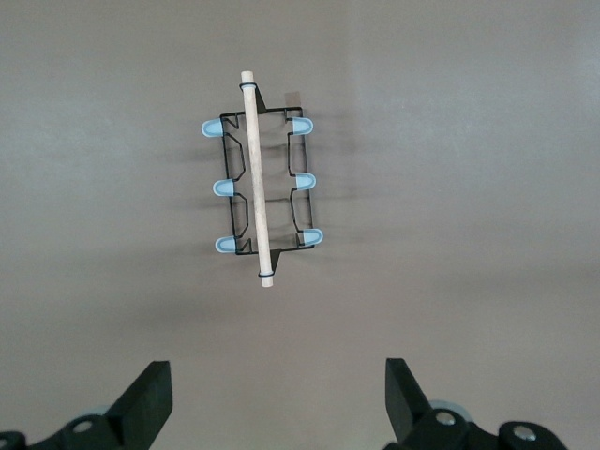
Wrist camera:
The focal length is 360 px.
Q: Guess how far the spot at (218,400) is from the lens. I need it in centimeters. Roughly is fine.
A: 64 centimetres
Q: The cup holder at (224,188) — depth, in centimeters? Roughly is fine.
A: 45 centimetres
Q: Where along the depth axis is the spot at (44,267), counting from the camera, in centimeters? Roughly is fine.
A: 61 centimetres
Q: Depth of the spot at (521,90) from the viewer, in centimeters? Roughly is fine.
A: 58 centimetres
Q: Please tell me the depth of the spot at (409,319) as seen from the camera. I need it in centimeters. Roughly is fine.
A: 63 centimetres
